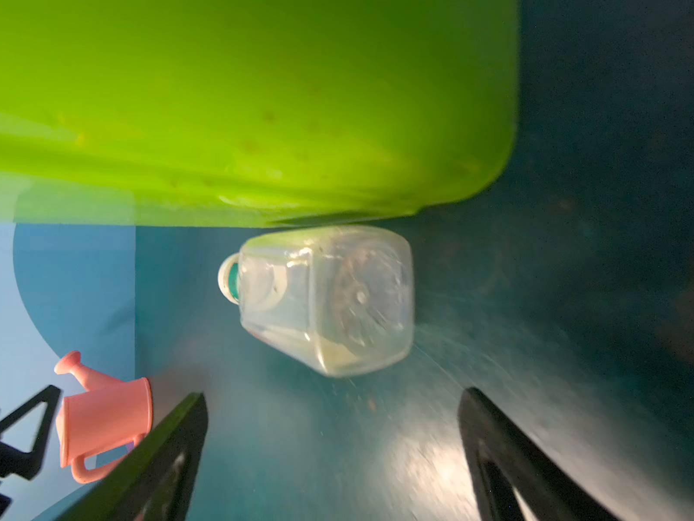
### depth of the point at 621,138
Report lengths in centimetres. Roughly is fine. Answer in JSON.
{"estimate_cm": 10}

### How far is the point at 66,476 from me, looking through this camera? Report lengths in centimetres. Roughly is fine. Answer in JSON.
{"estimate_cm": 55}

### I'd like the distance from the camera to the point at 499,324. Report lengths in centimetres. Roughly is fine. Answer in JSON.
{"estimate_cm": 13}

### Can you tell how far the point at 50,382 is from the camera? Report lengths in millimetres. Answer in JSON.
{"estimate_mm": 541}

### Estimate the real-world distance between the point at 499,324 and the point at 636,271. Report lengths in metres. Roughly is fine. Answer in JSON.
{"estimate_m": 0.05}

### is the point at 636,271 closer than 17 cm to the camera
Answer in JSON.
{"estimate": true}

